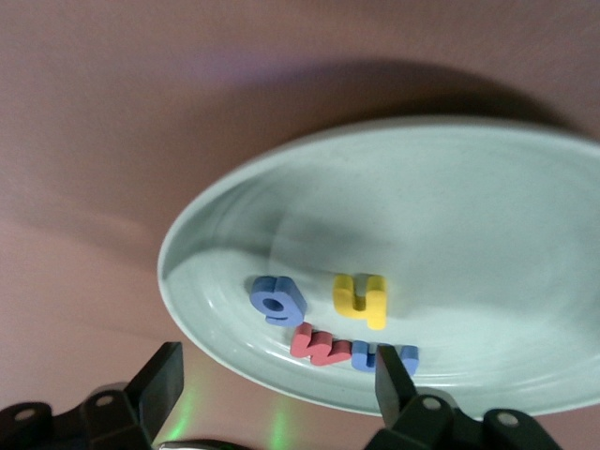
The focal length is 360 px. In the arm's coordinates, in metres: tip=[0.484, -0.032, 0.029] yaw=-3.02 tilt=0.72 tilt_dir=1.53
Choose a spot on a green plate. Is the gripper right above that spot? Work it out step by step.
Green plate: pixel (487, 216)
Where the gripper would land: (288, 317)
Error right in the picture ≈ 0.071 m
Error up in the picture ≈ 0.074 m
Picture right, in the arm's axes = (cos(yaw), sin(yaw)) = (cos(-3.02), sin(-3.02)) = (-0.993, -0.121)
Picture up, in the arm's axes = (-sin(yaw), cos(yaw)) = (0.121, -0.993)
Move = error right * picture right + error up * picture up = 0.071 * (-0.993, -0.121) + 0.074 * (0.121, -0.993) = (-0.062, -0.082) m
New position = tip + move = (0.484, -0.032) + (-0.062, -0.082) = (0.422, -0.114) m
Distance to move = sqrt((-0.062)^2 + (-0.082)^2) = 0.103 m
Lined up (within 0.02 m)? 0.103 >= 0.02, so no
